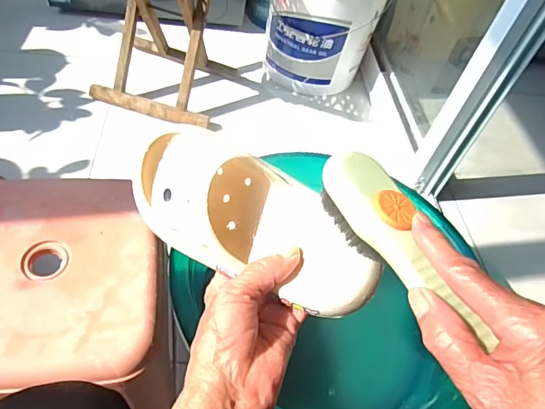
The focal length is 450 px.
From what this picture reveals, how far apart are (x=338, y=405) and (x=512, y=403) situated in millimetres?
495

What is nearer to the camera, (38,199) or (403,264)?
(403,264)

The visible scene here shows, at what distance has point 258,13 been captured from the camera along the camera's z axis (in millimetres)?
1356

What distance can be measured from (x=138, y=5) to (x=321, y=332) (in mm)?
784

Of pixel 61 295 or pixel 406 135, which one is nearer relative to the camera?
pixel 61 295

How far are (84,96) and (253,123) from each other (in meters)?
0.429

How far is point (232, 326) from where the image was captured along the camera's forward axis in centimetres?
28.6

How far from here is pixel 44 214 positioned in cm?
49.7

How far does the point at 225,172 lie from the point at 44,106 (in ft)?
2.829

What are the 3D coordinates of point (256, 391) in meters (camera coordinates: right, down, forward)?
(-0.011, 0.108, 0.278)

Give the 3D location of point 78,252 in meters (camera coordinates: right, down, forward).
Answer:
(-0.213, 0.052, 0.480)

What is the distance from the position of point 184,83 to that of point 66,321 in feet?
2.298

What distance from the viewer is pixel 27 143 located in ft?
3.066

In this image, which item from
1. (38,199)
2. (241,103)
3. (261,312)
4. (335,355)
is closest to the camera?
(261,312)

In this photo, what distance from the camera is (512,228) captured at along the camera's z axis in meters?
0.979

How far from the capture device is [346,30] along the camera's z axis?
1060mm

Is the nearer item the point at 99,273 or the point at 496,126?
the point at 99,273

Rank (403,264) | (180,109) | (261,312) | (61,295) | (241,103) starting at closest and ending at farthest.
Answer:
(403,264) → (261,312) → (61,295) → (180,109) → (241,103)

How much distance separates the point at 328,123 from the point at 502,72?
43.5 cm

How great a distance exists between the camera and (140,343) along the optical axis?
43.2 centimetres

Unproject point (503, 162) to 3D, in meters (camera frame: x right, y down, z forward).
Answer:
(0.539, -0.106, 1.135)

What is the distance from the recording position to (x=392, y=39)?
1.200m

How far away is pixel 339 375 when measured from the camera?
27.16 inches
